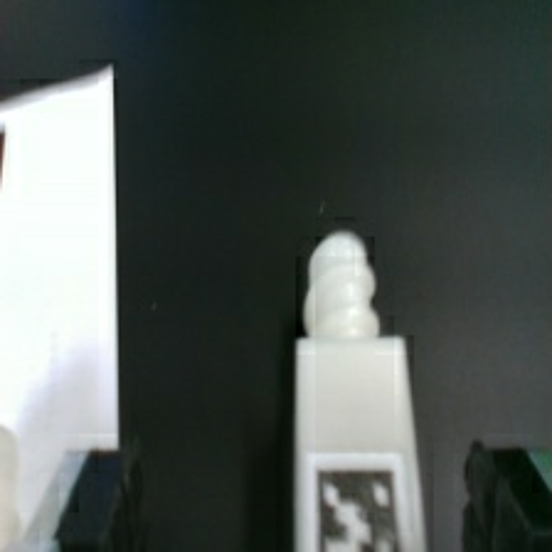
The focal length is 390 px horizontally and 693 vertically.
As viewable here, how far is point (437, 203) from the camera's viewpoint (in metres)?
0.16

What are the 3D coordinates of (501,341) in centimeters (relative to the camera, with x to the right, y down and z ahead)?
(8.1, 1.4, 14.2)

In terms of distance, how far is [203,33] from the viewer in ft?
0.65

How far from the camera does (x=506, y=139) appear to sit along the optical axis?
17.1cm

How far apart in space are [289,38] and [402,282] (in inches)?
3.59

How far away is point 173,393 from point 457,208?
11.9 cm

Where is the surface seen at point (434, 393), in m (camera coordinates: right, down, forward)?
(0.055, 0.024, 0.138)

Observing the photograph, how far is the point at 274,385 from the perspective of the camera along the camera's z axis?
0.465ft

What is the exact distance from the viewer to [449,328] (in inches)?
5.66

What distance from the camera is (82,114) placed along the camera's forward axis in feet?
0.60

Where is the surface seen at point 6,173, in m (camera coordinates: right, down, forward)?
(-0.120, -0.024, 0.171)

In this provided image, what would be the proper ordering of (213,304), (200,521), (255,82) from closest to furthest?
1. (200,521)
2. (213,304)
3. (255,82)

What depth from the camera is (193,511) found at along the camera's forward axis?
0.13 metres

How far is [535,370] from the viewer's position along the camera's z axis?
139 millimetres

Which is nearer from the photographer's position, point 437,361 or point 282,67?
point 437,361

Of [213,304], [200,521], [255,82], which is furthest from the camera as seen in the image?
[255,82]

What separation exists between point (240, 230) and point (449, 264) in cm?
8.3

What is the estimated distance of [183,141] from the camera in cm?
17.4

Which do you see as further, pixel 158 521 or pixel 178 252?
pixel 178 252

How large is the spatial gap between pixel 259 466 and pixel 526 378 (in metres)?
0.10

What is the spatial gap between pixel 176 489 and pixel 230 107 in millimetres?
98

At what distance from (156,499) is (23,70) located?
14.2cm
